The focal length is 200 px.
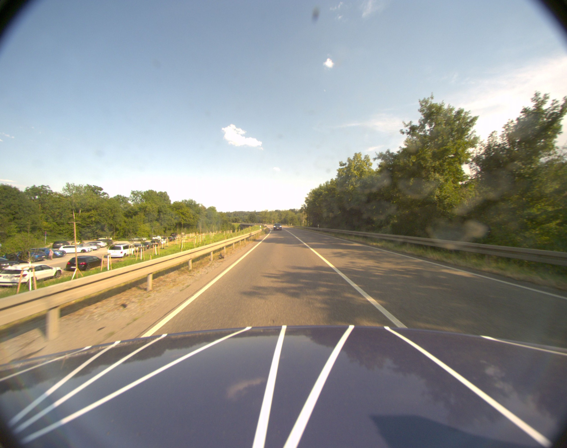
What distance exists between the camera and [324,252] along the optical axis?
11389 millimetres

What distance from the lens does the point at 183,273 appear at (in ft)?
21.9

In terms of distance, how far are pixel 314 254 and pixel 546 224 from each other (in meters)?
9.04

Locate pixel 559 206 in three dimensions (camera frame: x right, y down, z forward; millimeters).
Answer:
(9746, -711, 7051)

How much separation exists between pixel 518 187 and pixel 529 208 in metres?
1.06

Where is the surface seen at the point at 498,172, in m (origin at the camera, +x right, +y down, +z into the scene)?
(9.11, -2.27, 8.46)

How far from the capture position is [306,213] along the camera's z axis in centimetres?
6162

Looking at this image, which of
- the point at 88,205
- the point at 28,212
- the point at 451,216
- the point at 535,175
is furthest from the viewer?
the point at 88,205

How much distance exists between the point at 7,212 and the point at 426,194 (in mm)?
56986

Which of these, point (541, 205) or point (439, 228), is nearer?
point (541, 205)

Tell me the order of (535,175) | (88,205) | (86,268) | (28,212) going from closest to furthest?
(535,175)
(86,268)
(28,212)
(88,205)

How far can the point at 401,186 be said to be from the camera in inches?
521

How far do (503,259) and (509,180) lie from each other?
486 cm

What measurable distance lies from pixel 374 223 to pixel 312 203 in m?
22.7

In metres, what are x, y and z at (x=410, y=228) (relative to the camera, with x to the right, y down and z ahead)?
(8.93, 0.14, 14.12)

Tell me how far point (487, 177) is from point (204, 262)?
13.3m

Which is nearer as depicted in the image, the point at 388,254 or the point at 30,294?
the point at 388,254

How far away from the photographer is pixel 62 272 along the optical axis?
62.5ft

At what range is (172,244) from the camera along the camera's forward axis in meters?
50.9

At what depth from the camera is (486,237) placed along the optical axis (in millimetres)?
8955

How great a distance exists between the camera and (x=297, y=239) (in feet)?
66.5

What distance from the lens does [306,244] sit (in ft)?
52.4
